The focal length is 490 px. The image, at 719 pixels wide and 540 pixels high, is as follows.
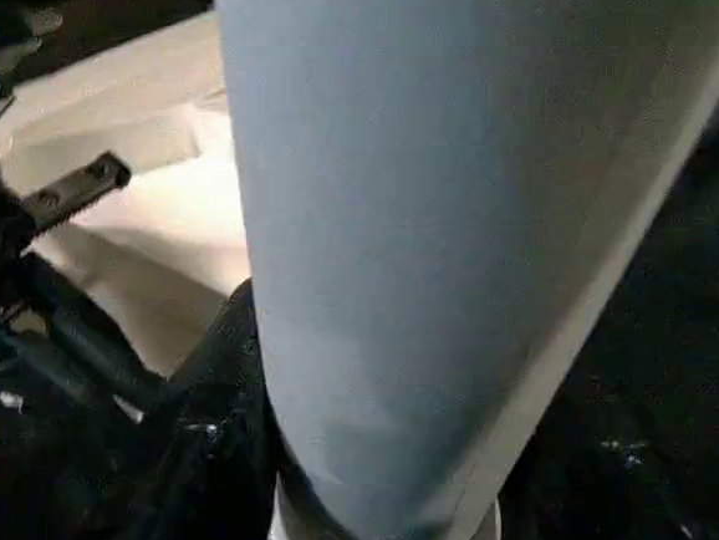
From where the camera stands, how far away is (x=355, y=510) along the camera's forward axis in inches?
2.99

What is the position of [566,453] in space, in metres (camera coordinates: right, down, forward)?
(0.028, 0.025, 0.068)

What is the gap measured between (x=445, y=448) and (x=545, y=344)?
0.02m

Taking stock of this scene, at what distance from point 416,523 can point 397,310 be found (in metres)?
0.04

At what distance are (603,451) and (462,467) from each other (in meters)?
0.02

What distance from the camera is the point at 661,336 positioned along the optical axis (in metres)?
0.22

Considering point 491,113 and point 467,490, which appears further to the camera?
point 467,490

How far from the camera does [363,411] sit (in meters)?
0.06

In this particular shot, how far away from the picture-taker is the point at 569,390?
2.86 inches

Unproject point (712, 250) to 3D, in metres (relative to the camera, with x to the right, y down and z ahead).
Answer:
(0.180, -0.010, 0.255)

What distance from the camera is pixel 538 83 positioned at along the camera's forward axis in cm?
3.8

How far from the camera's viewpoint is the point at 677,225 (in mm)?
269

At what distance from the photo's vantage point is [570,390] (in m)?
0.07

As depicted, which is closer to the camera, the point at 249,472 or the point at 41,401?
the point at 249,472

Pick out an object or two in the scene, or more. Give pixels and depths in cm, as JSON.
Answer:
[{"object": "leg", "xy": [445, 214], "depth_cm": 4.5}]

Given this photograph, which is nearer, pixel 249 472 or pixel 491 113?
pixel 491 113

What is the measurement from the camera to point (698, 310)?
0.23 meters

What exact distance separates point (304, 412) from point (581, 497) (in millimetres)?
39
